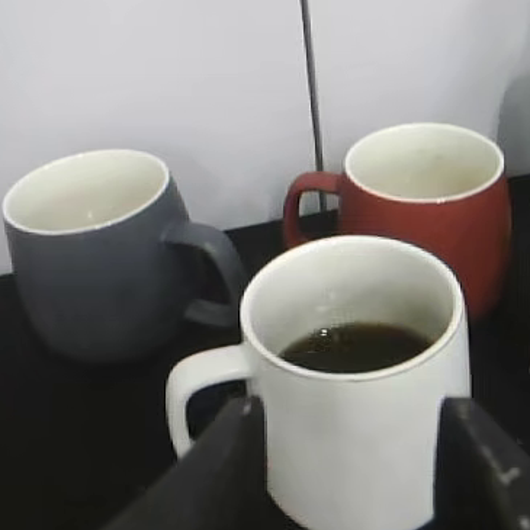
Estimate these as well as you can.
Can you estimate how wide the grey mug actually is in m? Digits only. 0.091
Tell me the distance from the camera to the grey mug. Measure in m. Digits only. 0.320
